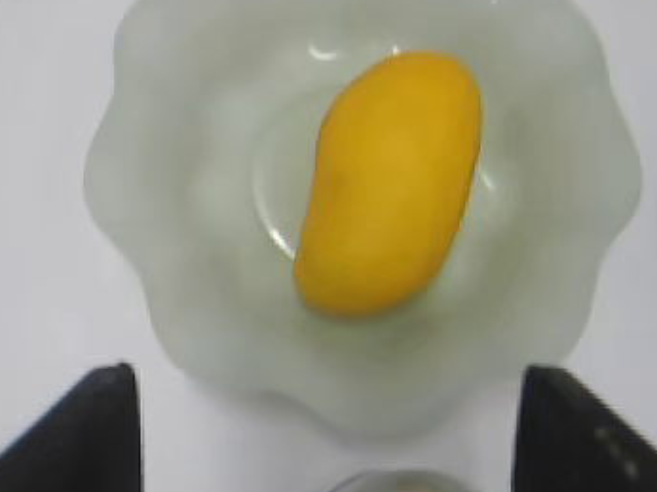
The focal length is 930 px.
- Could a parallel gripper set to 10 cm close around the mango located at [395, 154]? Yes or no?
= yes
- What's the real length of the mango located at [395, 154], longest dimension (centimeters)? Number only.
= 11.2
